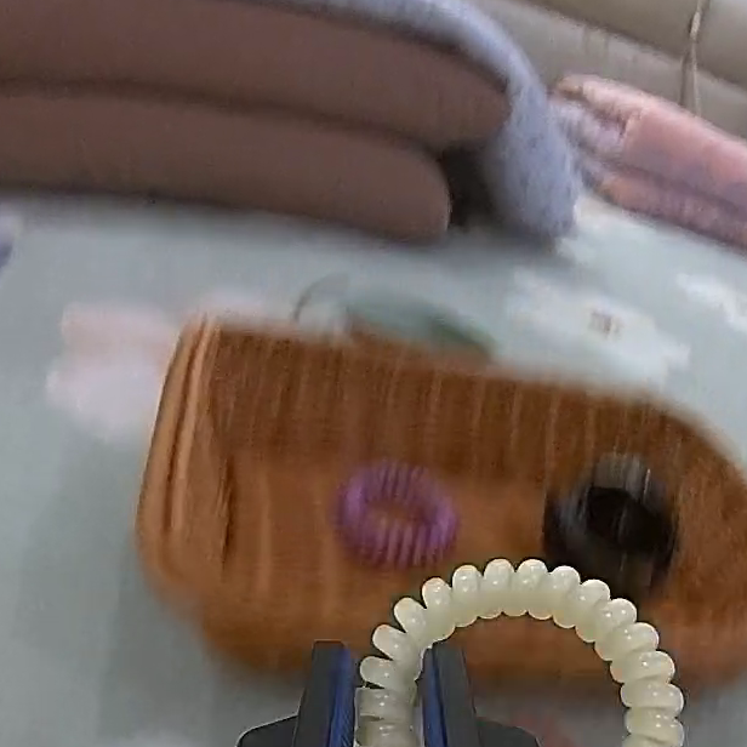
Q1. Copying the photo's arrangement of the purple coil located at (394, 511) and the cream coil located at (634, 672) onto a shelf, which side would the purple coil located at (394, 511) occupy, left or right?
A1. left

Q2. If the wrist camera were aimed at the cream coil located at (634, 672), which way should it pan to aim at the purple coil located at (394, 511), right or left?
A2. left

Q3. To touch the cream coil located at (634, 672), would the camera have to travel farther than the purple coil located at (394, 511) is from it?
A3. no

